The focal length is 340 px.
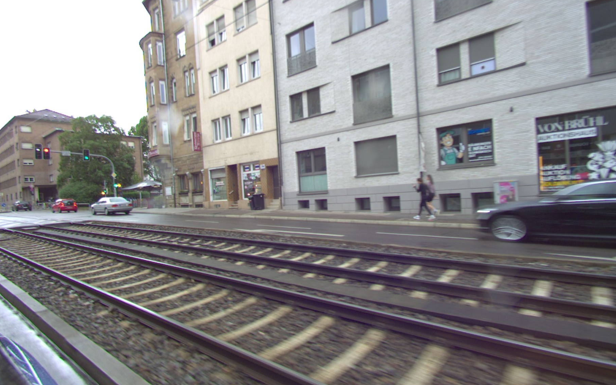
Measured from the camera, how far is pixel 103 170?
54.0m

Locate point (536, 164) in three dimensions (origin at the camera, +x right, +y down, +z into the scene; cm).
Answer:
(851, -100, 1294)

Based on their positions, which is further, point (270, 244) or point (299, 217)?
point (299, 217)

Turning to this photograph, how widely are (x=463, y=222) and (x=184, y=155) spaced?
75.1 feet

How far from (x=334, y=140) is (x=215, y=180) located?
1159 cm

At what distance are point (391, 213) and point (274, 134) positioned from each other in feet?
30.2

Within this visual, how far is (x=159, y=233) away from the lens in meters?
12.9

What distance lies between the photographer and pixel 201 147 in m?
26.6

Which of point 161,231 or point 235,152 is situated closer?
point 161,231

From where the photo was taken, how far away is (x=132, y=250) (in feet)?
28.9

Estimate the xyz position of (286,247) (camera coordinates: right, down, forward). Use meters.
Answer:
(-0.54, 1.37, 8.66)

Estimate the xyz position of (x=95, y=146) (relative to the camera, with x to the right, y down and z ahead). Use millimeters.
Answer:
(-34331, -7311, 53697)

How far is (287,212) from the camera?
20279 millimetres

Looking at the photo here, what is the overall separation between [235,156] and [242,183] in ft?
6.17

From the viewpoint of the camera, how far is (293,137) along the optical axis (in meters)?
20.3

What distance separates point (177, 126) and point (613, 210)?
2835 centimetres

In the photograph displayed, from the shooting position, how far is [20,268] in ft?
24.5

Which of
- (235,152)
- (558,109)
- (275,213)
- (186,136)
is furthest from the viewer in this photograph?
(186,136)

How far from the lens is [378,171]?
17147mm

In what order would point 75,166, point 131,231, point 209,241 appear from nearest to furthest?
point 209,241 < point 131,231 < point 75,166

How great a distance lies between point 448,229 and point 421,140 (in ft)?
15.9

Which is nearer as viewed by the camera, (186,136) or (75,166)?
(186,136)

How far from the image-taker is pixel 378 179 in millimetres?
16943
